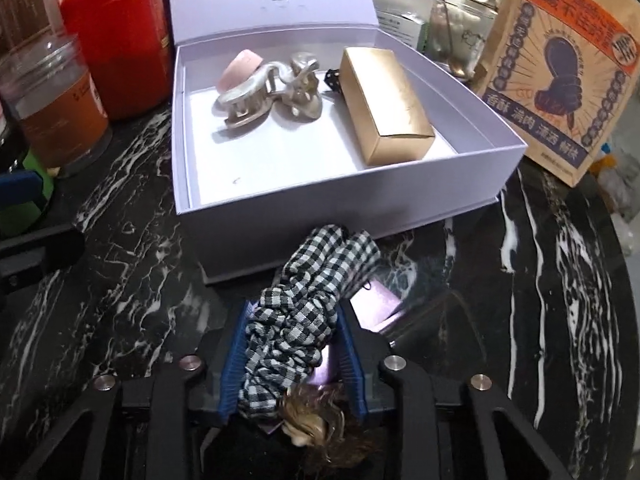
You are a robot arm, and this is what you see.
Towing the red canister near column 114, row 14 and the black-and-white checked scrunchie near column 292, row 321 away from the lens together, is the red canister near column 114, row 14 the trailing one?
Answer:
no
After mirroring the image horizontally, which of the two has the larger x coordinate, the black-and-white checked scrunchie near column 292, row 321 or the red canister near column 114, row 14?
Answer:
the red canister
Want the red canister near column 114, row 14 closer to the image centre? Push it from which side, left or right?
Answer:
left
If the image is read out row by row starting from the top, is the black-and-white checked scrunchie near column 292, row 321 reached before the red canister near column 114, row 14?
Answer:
no
